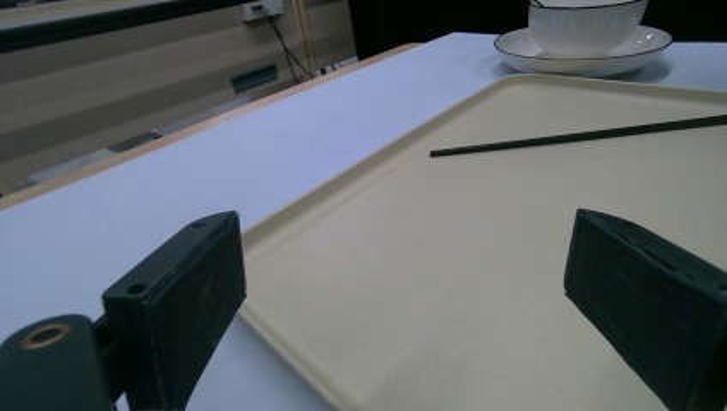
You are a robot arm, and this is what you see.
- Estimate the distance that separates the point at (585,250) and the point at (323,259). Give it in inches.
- Best guess: 5.8 inches.
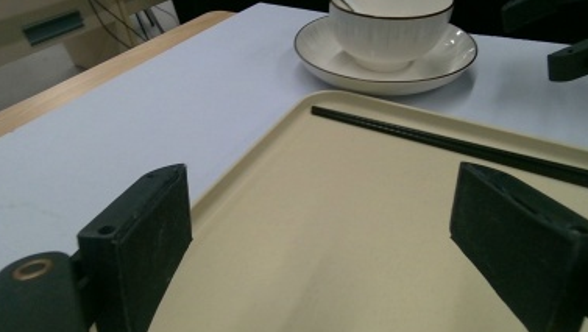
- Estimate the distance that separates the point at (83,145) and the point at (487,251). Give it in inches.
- Best guess: 12.0 inches.
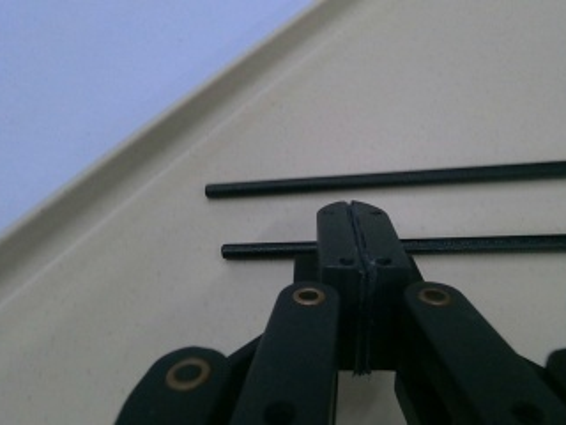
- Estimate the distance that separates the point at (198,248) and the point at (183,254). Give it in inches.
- Best guess: 0.2 inches.
